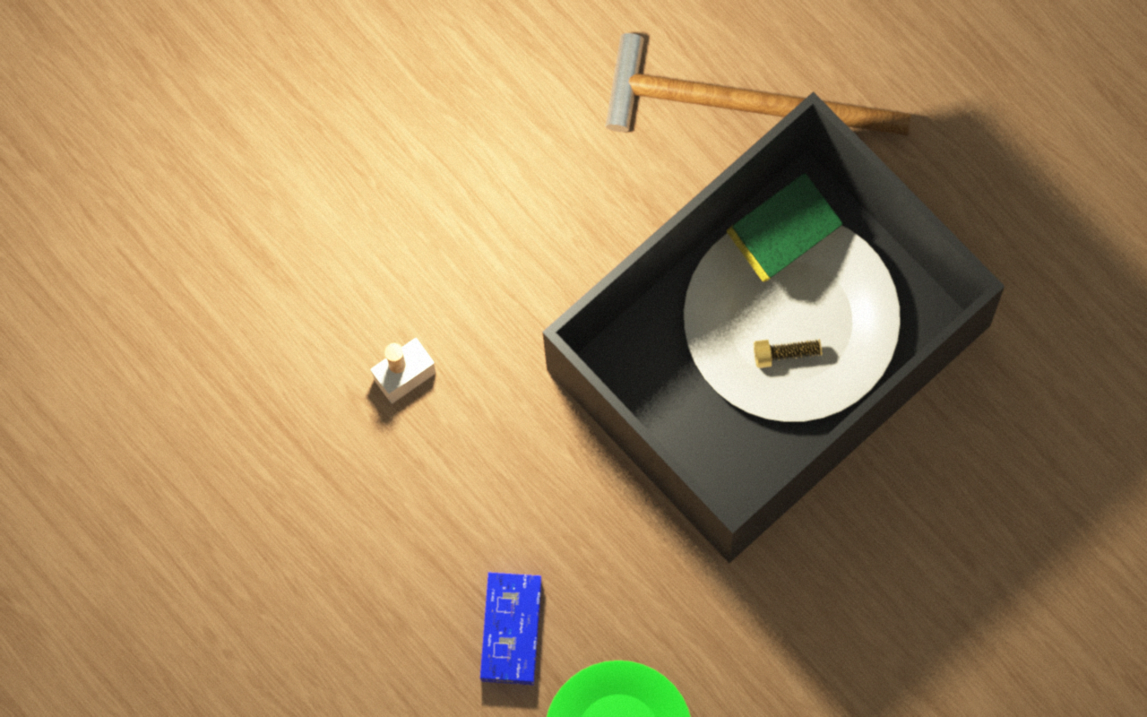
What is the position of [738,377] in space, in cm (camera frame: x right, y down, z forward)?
(18.4, 2.1, 407.3)

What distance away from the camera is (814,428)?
13.347 ft

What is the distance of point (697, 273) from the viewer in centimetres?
409.2

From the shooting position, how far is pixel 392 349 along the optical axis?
399.5 centimetres

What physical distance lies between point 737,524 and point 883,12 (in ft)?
2.229

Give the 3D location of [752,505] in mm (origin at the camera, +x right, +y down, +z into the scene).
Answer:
(190, 155, 3878)

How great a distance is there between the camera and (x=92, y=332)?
4115 mm

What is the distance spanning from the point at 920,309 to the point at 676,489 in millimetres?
367

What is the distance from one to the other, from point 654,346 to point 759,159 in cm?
24.9

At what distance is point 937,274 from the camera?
4079mm

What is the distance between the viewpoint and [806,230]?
4.065m

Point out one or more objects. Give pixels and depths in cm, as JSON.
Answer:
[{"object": "sponge", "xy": [784, 228], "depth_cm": 405.7}, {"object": "box", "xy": [511, 628], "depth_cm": 399.8}]

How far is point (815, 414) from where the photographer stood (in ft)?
13.289

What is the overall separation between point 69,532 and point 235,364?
0.864 ft

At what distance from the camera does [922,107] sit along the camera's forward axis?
416.0 cm
